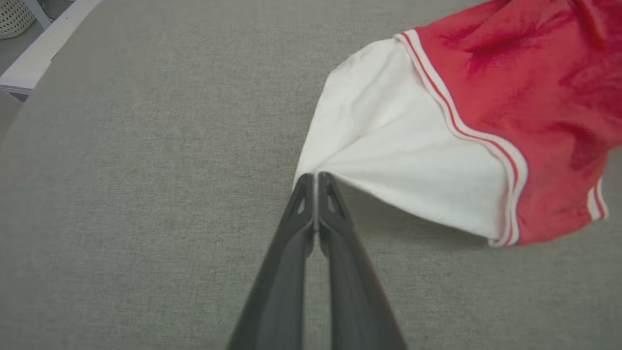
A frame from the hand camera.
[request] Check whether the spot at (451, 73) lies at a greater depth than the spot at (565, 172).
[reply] Yes
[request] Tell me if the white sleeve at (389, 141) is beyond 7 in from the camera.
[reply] No
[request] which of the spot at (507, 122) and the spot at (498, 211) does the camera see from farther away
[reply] Depth comparison of the spot at (507, 122) and the spot at (498, 211): the farther is the spot at (507, 122).
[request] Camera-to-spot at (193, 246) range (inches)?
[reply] From where the picture was taken, the spot at (193, 246) is about 6.5 in away.
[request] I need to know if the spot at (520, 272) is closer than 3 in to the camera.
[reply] No
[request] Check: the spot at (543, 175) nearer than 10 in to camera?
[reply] Yes
